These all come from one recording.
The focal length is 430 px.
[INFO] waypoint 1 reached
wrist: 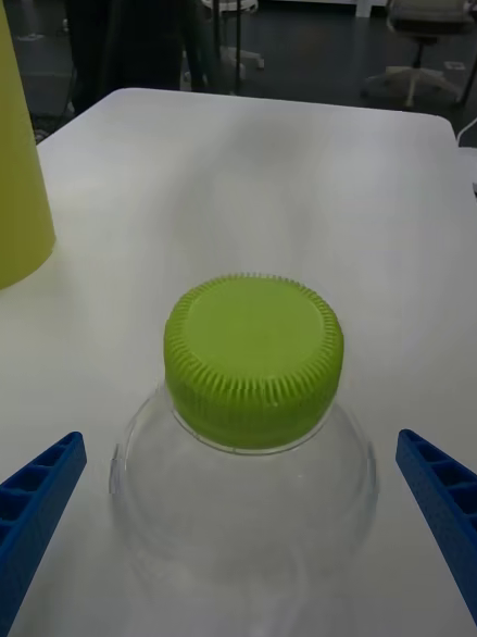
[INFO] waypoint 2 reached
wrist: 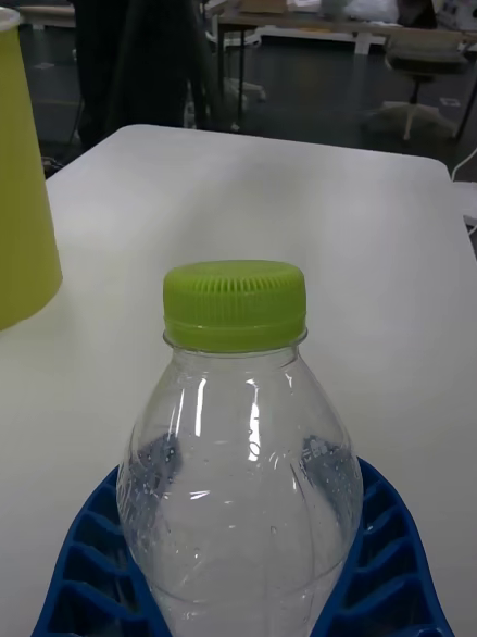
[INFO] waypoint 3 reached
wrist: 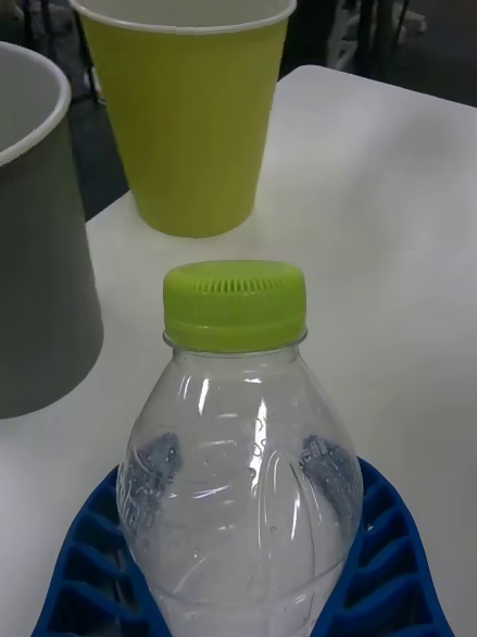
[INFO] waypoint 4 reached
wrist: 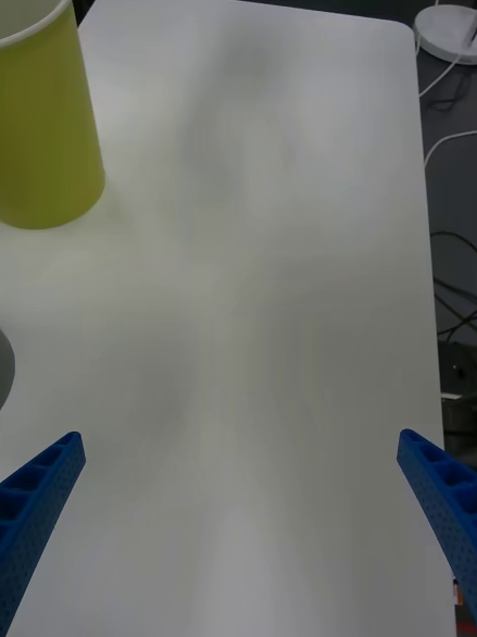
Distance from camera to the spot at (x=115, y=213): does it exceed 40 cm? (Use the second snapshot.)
Yes.
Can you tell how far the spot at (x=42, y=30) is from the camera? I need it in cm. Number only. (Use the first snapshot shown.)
419
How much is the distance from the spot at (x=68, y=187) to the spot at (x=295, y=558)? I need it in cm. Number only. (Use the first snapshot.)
49
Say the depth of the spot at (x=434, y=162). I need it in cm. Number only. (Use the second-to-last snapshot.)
67
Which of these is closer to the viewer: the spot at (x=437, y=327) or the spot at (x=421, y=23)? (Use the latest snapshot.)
spot at (x=437, y=327)
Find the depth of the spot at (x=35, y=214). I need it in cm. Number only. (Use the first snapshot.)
39
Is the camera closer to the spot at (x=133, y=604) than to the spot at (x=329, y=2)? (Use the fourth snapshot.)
Yes.
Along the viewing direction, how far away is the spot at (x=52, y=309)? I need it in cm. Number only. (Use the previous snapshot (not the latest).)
31
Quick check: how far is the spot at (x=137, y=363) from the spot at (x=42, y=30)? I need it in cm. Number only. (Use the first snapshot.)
514
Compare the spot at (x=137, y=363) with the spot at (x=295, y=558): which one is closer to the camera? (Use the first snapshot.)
spot at (x=295, y=558)
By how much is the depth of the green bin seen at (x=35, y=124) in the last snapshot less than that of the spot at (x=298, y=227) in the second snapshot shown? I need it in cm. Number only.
14
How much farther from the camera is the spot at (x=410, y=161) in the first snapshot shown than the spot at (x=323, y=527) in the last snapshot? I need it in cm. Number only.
22
